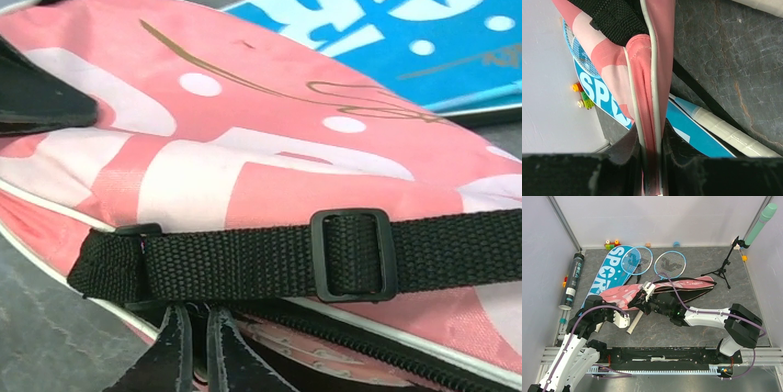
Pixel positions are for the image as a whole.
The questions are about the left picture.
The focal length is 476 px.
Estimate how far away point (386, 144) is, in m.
0.195
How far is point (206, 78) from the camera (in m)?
0.227
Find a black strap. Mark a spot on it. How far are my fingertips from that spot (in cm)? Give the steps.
Where the fingertips would meet: pixel (203, 313), depth ~ 15.0 cm
Black strap: pixel (239, 258), depth ~ 12.6 cm
Forward = object depth - fingertip depth = 12.6 - 15.0 = -2.4 cm
Right of the fingertips ~ 1.0 cm
Down from the fingertips ~ -1.7 cm
Straight-line distance = sqrt(forward**2 + right**2 + down**2) = sqrt((-2.4)**2 + 1.0**2 + (-1.7)**2) = 3.1 cm
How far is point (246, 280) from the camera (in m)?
0.125
